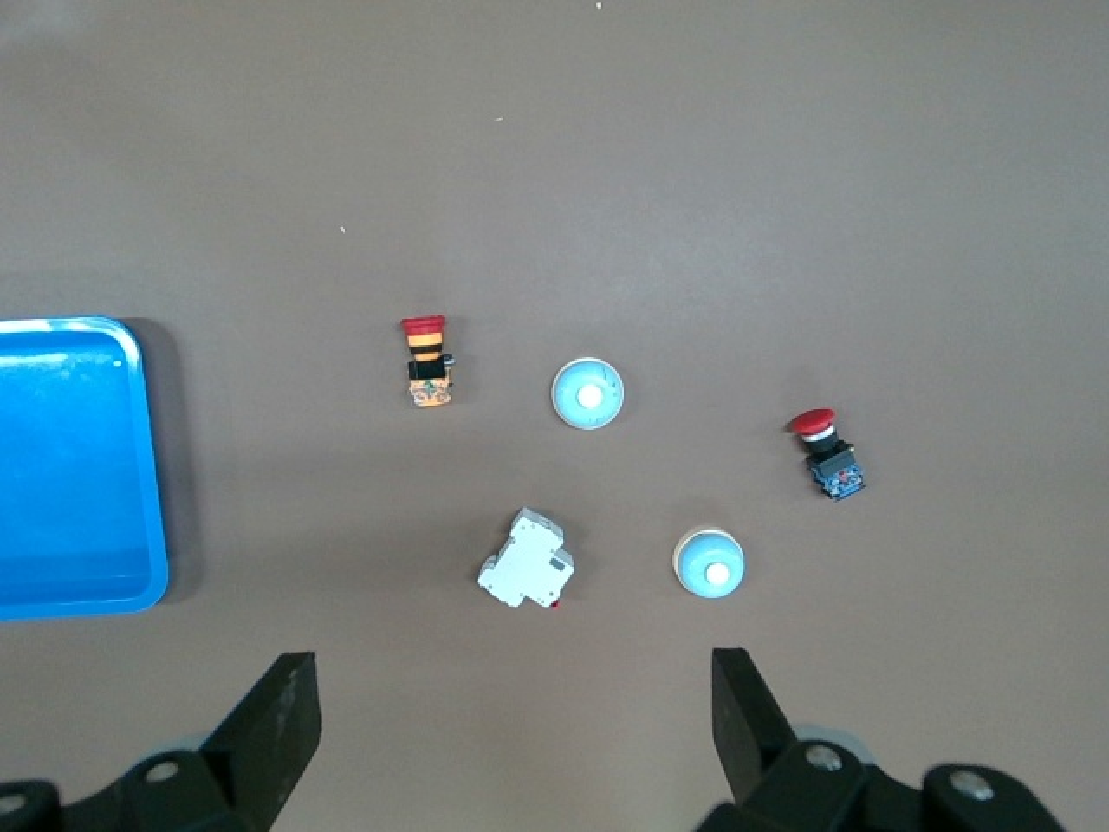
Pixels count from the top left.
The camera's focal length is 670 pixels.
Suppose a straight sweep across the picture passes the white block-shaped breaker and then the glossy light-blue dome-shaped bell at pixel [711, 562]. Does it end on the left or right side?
Right

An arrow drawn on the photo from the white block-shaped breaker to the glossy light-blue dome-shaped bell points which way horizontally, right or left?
Right

